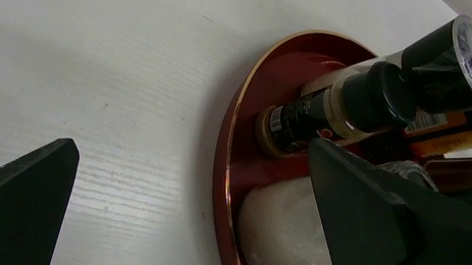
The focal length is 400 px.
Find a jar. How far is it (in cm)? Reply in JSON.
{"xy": [366, 103], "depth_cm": 22.4}
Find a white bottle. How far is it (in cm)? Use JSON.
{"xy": [282, 241], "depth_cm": 23.1}
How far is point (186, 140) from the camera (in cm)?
26.6
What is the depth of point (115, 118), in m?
0.24
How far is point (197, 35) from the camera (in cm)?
29.9
